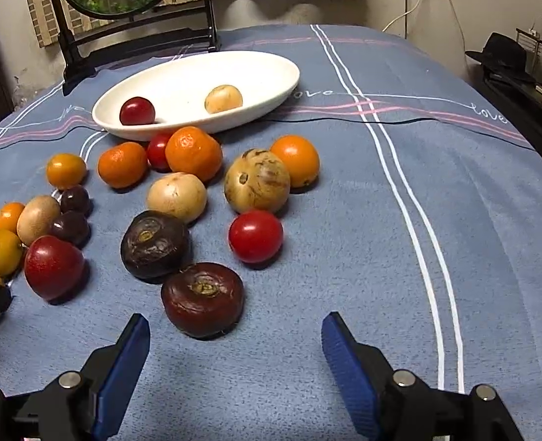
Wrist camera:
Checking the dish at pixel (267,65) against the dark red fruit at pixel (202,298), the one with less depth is the dark red fruit.
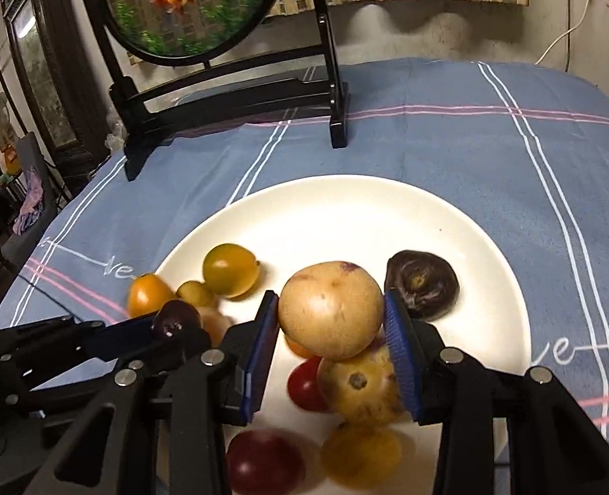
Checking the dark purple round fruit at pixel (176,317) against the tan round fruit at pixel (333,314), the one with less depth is the tan round fruit.
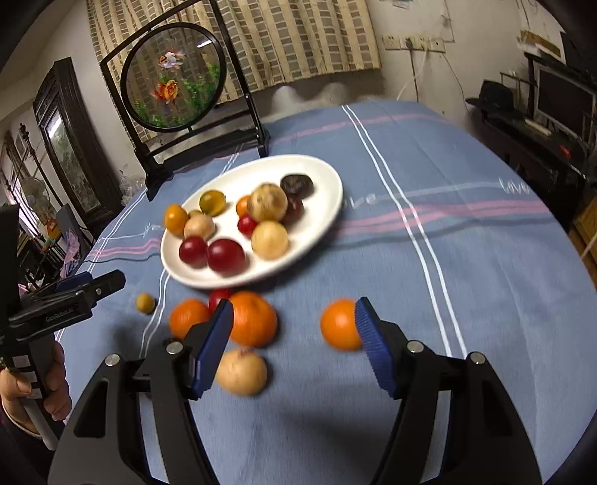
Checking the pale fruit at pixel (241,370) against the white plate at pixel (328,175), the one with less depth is the pale fruit.
